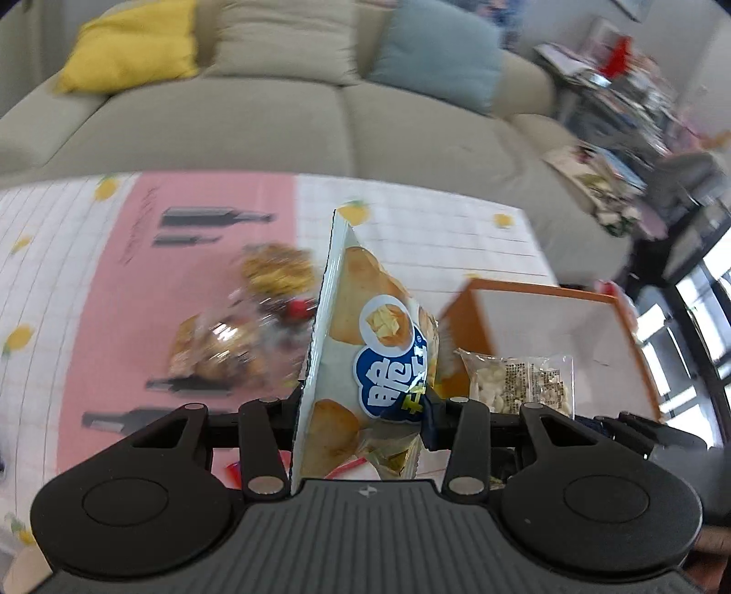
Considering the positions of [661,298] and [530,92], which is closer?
[530,92]

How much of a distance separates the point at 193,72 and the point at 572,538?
1.090m

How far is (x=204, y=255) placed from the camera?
420mm

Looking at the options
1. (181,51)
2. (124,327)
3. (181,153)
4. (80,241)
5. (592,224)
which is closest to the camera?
(124,327)

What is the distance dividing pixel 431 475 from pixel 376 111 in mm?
821

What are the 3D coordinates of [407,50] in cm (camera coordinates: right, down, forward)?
(12.5, -82.5, 86.6)

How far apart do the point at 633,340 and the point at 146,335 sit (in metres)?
0.656

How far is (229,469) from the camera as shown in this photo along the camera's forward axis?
0.289 meters

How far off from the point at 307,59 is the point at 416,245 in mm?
687

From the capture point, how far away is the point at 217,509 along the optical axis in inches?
1.98

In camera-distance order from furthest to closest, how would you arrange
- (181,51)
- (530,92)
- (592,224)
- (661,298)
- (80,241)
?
1. (661,298)
2. (530,92)
3. (592,224)
4. (181,51)
5. (80,241)

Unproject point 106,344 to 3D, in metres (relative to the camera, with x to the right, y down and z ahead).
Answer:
(-0.310, 0.046, 0.313)

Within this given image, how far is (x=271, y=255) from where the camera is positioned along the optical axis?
1.334ft

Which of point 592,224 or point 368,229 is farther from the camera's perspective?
point 592,224

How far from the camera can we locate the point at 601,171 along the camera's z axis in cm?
89.3

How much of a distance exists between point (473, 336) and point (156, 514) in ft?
1.056

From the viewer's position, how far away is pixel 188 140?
545mm

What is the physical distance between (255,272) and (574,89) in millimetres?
1628

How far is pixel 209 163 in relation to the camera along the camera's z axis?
53.1 cm

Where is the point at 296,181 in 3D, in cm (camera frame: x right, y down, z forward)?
(-12.5, -21.5, 55.2)

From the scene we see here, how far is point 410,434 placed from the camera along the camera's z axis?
0.402 ft

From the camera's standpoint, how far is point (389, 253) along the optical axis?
0.511m

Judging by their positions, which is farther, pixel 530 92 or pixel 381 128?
pixel 530 92
